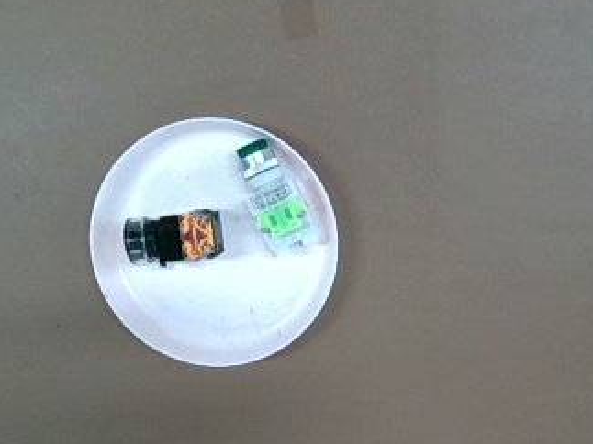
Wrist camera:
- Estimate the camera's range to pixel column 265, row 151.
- About 51.8 cm
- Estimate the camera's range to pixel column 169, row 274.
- About 55.5 cm
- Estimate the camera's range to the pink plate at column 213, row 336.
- About 55.5 cm
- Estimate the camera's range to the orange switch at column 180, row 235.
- About 52.4 cm
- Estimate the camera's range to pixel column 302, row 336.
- About 54.9 cm
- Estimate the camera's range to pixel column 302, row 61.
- About 53.2 cm
